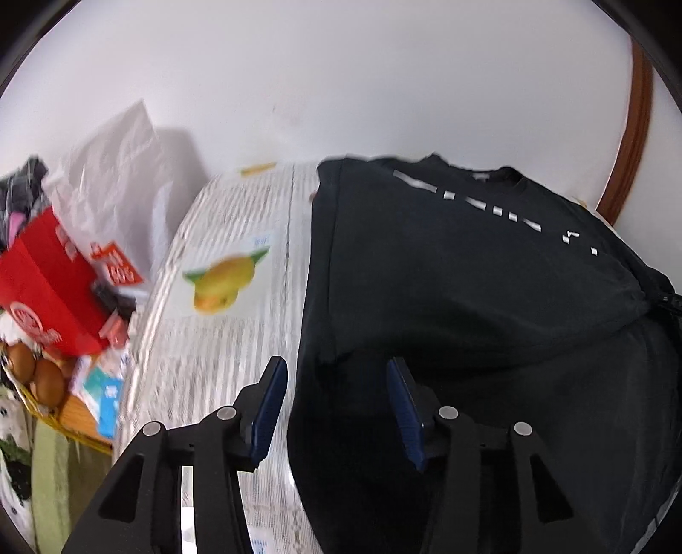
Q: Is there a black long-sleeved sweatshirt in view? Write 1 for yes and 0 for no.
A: 1
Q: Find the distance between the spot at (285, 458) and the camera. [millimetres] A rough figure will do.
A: 127 millimetres
